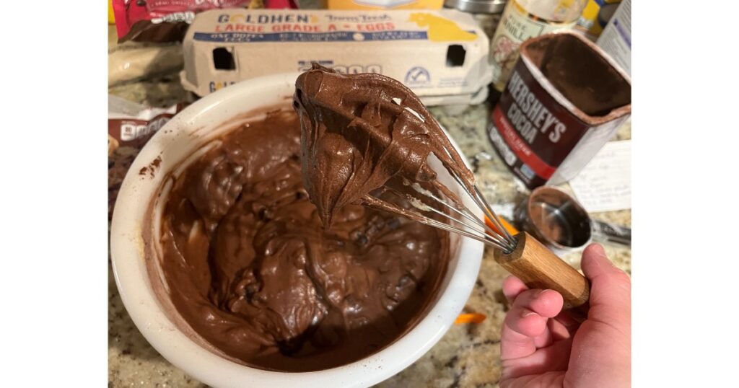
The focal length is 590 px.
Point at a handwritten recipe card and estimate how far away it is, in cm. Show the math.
Pixel: (606, 179)
Edge pixels: (589, 211), (626, 140)
Size in the image = sqrt((626 - 589)**2 + (211 - 140)**2) = 80 px
Real size ~ 7.1 cm
Depth = focal length * real size / size in the image = 590 * 7.1 / 80 = 52.4 cm
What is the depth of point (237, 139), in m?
0.43
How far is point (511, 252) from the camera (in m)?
0.35
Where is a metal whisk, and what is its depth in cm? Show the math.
Pixel: (495, 236)
Edge pixels: (387, 185), (588, 296)
Size in the image = sqrt((588 - 387)**2 + (296 - 185)**2) = 230 px
Real size ~ 13.9 cm
Depth = focal length * real size / size in the image = 590 * 13.9 / 230 = 35.7 cm
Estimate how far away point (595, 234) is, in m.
0.49
